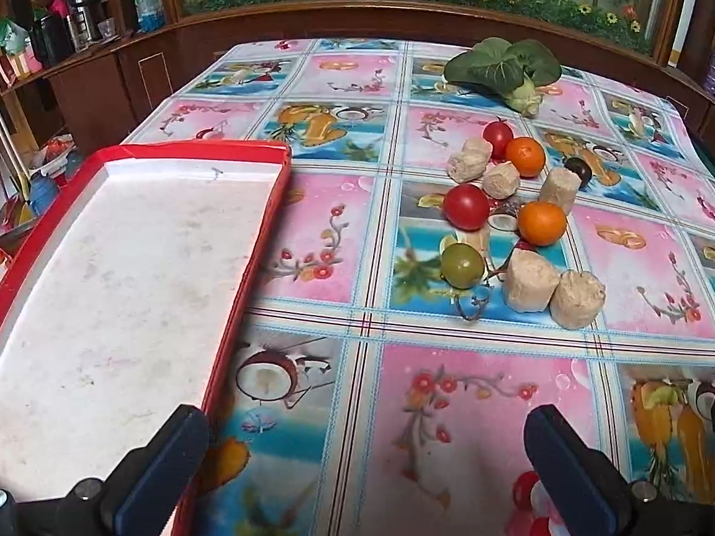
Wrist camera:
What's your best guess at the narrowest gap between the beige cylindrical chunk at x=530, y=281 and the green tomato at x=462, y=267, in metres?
0.012

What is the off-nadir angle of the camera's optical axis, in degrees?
41

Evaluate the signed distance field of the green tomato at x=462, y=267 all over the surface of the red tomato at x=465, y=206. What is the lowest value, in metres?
0.031

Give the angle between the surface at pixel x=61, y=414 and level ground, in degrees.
1

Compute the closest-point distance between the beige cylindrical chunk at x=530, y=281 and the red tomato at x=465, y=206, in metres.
0.042

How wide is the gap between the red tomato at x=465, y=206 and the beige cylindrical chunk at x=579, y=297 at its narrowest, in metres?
0.067

